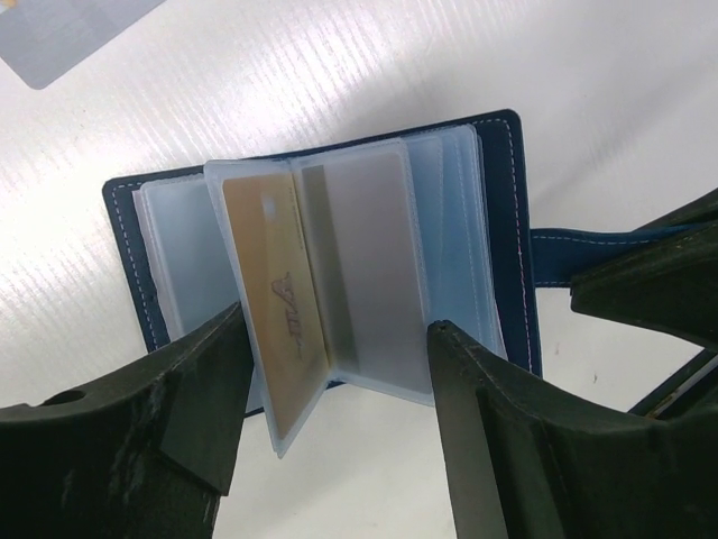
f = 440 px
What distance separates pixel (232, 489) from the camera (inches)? 8 inches.
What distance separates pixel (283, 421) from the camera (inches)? 6 inches.
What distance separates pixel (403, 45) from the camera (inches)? 7 inches.
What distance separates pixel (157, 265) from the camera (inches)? 7 inches.
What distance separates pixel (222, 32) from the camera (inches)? 6 inches.
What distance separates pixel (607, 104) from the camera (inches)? 9 inches.
